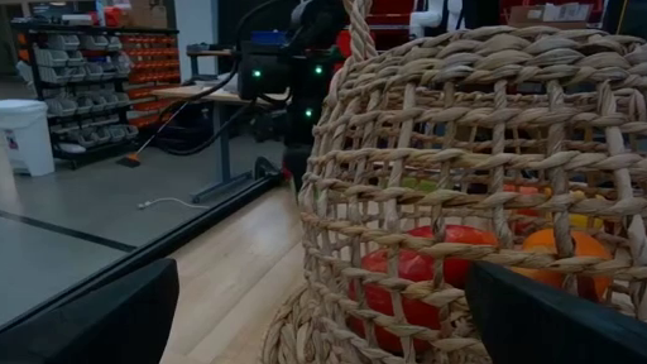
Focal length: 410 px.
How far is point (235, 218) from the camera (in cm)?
59.4
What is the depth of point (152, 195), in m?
2.861
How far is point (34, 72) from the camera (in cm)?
311.5
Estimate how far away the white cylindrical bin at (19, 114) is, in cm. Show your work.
Physical size ≈ 52.0 cm
Edge pixels: (16, 101), (25, 172)
Size in pixels = sqrt((25 - 16)^2 + (172 - 101)^2) = 72 px
Distance = focal length * physical size / size in pixels = 410 * 52.0 / 72 = 296.1 cm
